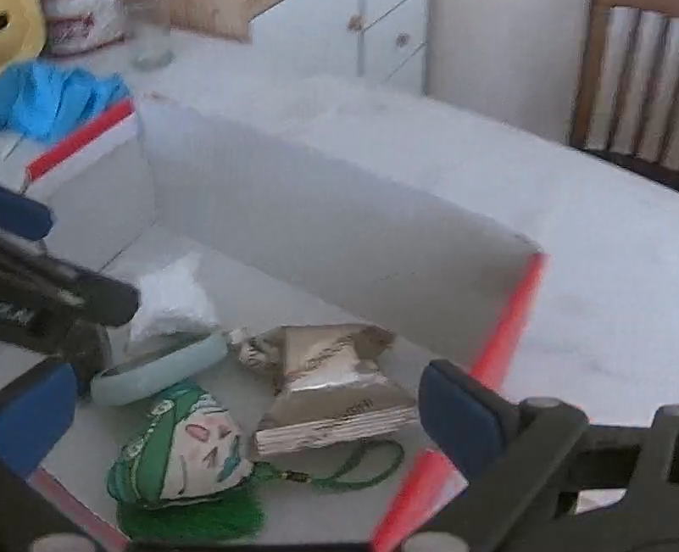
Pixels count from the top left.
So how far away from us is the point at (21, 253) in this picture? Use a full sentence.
The point at (21, 253) lies at roughly 0.170 metres from the camera.
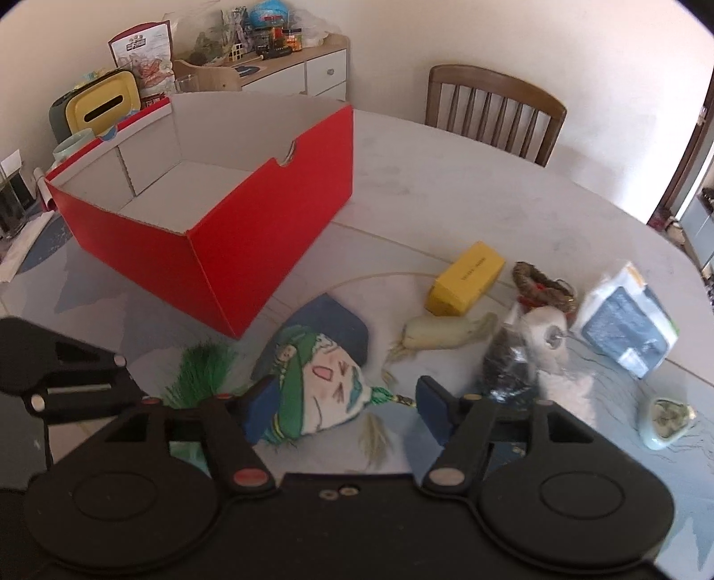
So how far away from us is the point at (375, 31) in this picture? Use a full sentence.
The point at (375, 31) lies at roughly 0.861 metres from the camera.
